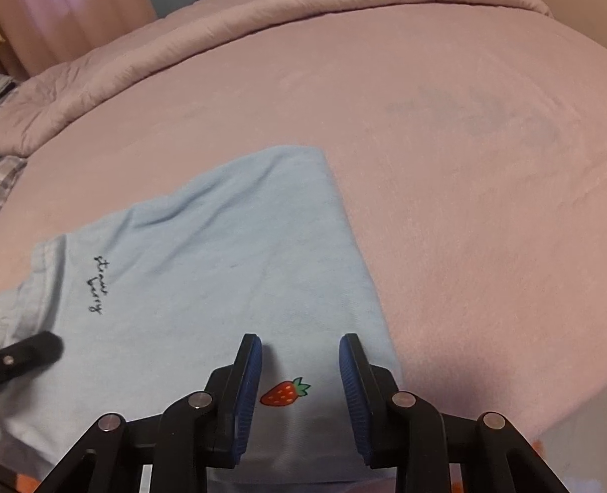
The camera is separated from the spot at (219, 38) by 511 millimeters.
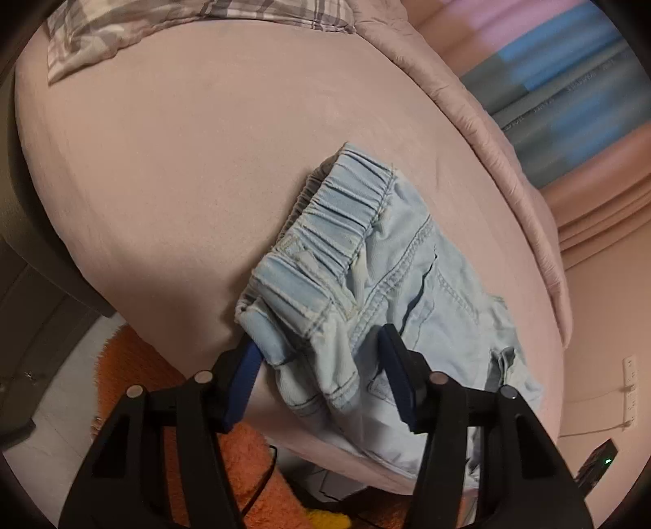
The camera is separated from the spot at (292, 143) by 156 millimeters.
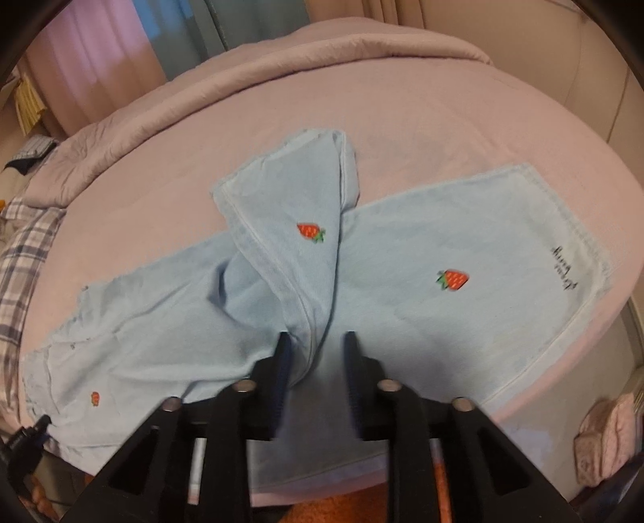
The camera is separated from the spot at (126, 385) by 135 millimeters.
